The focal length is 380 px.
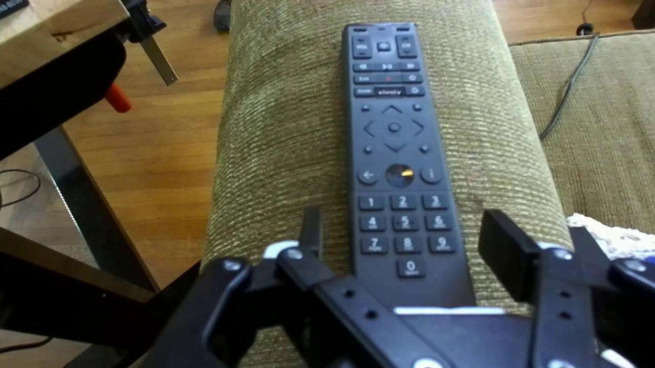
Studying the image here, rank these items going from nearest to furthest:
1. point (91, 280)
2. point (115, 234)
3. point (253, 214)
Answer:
point (253, 214)
point (91, 280)
point (115, 234)

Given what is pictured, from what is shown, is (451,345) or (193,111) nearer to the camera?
(451,345)

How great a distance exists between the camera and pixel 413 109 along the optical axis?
0.188 m

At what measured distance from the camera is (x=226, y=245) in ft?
0.696

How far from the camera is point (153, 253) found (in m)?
0.973

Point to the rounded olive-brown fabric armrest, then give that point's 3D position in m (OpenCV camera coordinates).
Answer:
(279,128), at (-0.031, -0.034, 0.227)

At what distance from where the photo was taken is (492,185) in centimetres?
19.9

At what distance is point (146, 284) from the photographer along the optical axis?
0.834 meters

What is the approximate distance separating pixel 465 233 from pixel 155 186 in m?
1.059

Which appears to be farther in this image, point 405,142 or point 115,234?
point 115,234

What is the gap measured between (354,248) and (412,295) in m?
0.028

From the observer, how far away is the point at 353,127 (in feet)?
0.596

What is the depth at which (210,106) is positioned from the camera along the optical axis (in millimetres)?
1209

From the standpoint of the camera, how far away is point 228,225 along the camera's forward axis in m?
0.217

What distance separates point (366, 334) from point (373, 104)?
132 millimetres

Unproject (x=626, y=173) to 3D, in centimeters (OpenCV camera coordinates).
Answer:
(35.6, -1.4, 45.3)

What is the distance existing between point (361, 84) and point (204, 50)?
4.300 feet

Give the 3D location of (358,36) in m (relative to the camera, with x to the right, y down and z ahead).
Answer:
(0.017, -0.086, 0.217)
